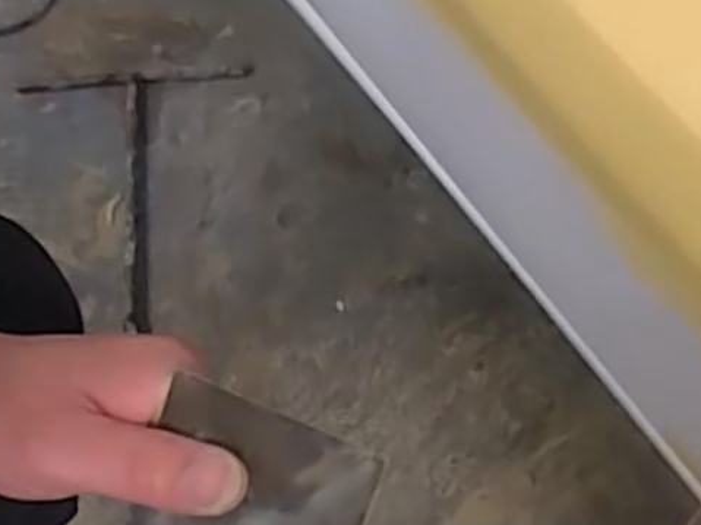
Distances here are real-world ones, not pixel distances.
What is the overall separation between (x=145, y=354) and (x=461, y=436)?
473 mm

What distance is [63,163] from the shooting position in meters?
0.93

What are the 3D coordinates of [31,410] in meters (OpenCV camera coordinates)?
(-0.098, 0.047, 0.320)

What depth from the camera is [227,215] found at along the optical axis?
0.90 metres

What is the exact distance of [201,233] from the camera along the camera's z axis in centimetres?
89.4

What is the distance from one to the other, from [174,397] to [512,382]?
509 mm

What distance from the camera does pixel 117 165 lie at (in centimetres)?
90.5

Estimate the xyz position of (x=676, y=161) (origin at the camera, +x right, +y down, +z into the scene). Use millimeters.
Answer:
(59, -18, 181)

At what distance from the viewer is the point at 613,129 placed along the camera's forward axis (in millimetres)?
191

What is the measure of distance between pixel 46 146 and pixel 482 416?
18.17 inches

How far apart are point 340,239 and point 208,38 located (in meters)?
0.25

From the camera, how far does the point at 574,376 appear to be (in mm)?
786

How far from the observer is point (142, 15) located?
1000 millimetres

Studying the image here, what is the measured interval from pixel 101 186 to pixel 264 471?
63.9 cm

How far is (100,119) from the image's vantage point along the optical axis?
934 mm

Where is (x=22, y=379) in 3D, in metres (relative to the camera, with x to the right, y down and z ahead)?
(-0.106, 0.039, 0.338)

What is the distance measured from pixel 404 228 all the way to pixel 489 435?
0.19m

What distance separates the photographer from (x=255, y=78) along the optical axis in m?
0.94
